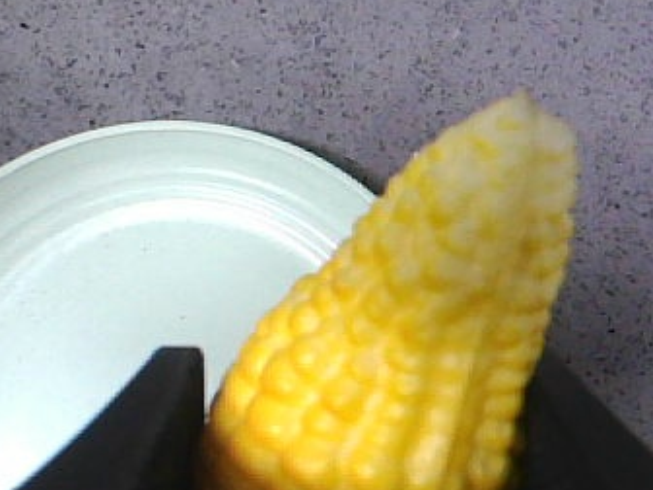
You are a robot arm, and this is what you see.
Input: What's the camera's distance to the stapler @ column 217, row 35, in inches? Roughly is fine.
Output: There isn't a stapler in this view.
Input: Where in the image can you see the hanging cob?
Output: column 387, row 347
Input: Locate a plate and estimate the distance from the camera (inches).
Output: column 30, row 327, 13 inches
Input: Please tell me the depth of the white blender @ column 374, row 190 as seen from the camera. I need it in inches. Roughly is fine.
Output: This image doesn't seem to have a white blender in it.
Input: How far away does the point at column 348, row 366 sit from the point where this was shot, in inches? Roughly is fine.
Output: 4 inches, roughly.
